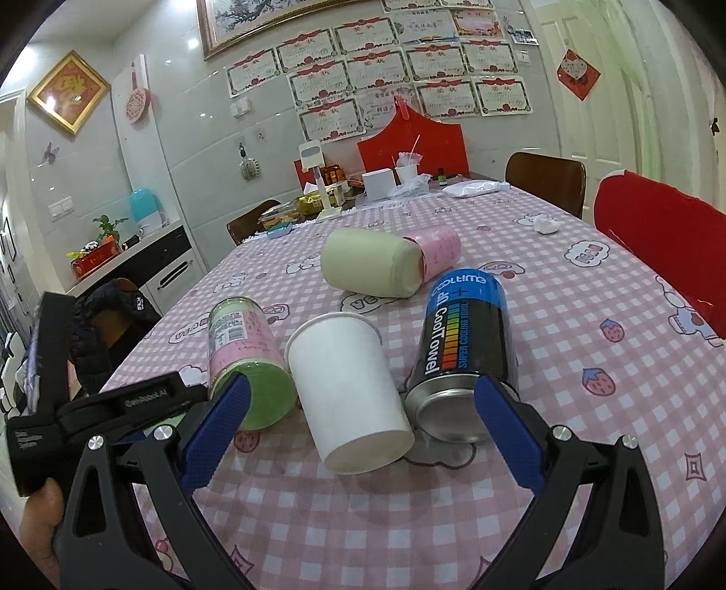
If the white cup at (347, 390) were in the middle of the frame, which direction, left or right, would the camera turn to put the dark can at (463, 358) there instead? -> right
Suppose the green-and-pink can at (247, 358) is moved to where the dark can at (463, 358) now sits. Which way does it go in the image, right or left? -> right
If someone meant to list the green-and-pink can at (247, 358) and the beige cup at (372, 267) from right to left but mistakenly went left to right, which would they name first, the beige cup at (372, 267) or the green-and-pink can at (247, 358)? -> the green-and-pink can
